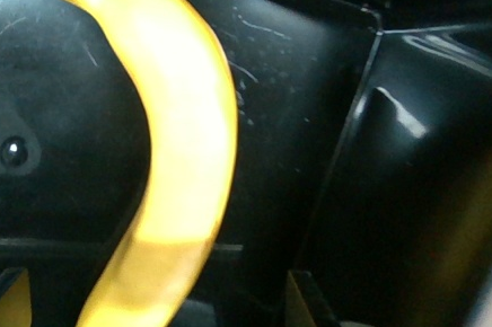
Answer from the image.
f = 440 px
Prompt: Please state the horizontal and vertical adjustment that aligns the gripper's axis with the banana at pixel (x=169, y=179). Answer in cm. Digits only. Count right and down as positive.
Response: 0.4, -4.2

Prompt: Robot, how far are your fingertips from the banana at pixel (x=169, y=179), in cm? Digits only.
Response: 4.3

